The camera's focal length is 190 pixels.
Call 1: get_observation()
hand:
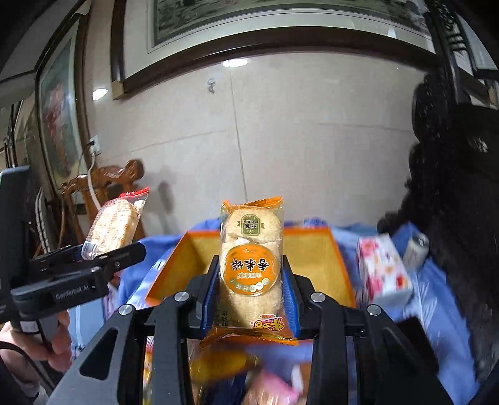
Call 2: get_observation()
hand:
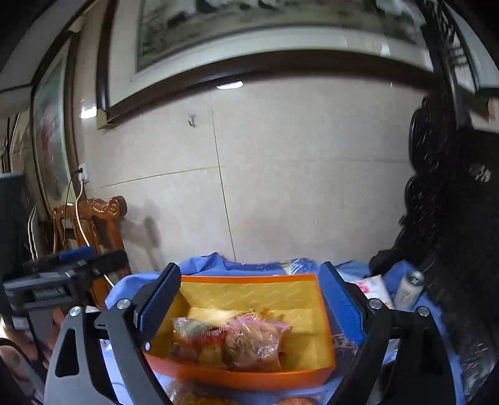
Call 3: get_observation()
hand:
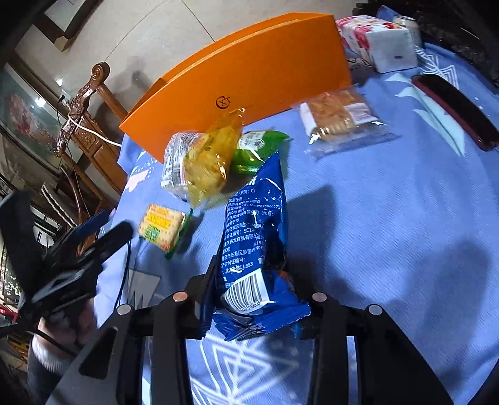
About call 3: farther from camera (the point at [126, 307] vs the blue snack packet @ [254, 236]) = The blue snack packet @ [254, 236].
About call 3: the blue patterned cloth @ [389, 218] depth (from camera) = 120 millimeters.
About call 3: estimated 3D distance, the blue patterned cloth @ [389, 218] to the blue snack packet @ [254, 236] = 107 millimeters.
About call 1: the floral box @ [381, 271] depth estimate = 297 millimeters.
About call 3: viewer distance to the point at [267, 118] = 245 millimeters.
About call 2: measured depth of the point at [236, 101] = 396 millimeters.
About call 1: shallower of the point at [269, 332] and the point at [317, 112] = The point at [269, 332].
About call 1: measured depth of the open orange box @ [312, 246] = 425 millimeters.
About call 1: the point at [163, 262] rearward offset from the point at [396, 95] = 206 millimeters.
